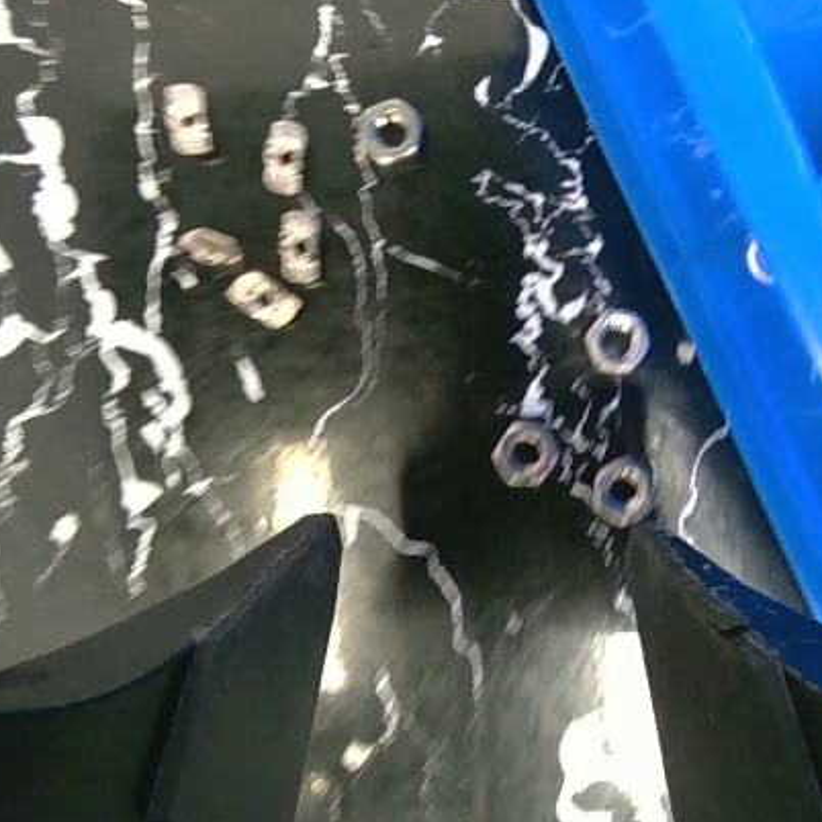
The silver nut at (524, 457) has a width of 1.3cm.
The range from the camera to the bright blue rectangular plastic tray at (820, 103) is 17.4cm.
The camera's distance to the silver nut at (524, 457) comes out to 18.7cm.
